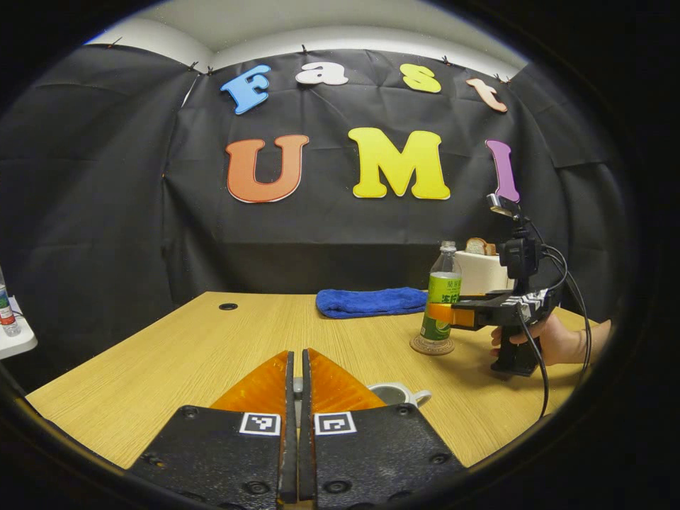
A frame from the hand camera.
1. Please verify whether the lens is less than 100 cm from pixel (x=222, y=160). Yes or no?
Yes.
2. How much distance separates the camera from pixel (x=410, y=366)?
Approx. 30.6 cm.
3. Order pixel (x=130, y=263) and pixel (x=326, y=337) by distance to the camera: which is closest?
Pixel (x=326, y=337).
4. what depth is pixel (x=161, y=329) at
Approx. 34.6 cm.
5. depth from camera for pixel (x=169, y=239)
Approx. 66.0 cm.
